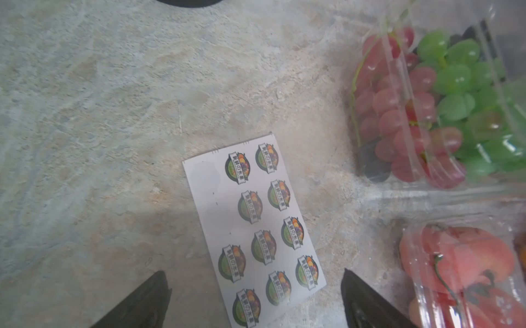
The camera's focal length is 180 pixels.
The straight-line distance between the gripper tips and the sticker sheet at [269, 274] is 0.039 m.
